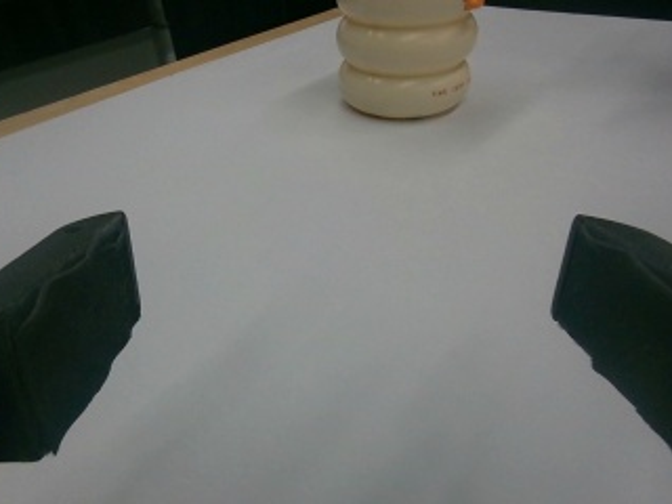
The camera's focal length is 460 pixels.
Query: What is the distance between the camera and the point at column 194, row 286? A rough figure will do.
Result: I'd estimate 21 cm.
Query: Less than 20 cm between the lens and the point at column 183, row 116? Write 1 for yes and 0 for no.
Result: 0
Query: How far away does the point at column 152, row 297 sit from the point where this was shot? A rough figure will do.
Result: Around 21 cm.
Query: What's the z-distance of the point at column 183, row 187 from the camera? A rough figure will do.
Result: It's 28 cm away.
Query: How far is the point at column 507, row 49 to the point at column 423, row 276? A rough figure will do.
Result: Around 37 cm.
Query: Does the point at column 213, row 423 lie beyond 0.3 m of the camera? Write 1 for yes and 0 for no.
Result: 0
